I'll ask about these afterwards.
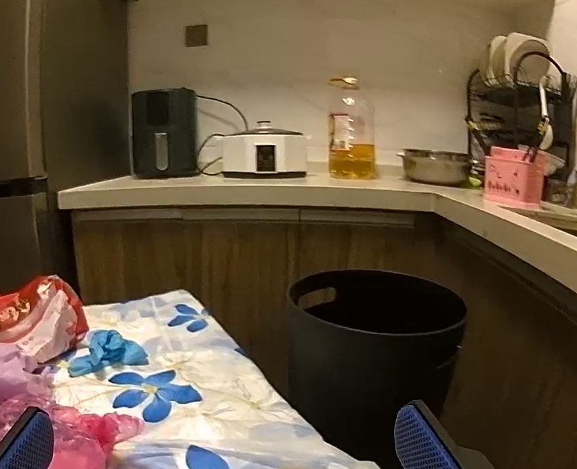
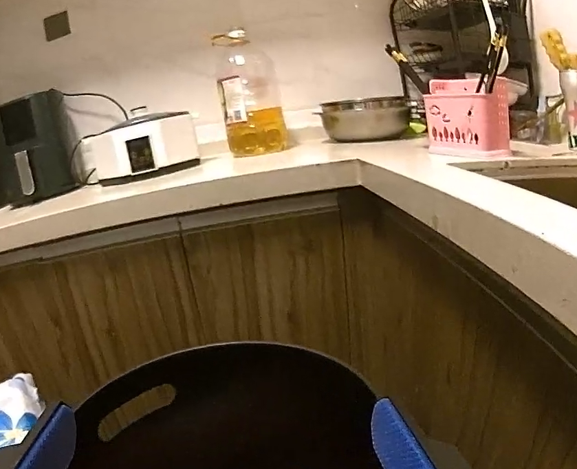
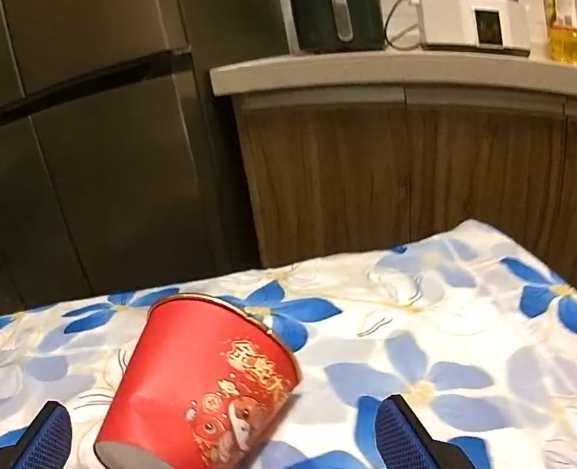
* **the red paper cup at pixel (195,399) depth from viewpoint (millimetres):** 152
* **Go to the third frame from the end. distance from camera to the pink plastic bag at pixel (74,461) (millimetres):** 222
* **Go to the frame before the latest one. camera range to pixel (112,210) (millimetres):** 710
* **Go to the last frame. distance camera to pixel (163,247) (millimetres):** 790
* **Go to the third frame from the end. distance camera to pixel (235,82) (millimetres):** 1501
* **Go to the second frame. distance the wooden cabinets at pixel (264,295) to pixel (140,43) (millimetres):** 886
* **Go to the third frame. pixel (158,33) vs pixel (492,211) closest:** pixel (158,33)
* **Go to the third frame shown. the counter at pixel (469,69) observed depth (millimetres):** 609
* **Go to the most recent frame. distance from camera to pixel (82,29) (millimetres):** 617
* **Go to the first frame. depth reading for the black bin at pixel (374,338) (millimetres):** 392
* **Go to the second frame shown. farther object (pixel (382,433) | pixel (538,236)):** pixel (538,236)
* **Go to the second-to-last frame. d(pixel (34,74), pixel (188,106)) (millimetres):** 531
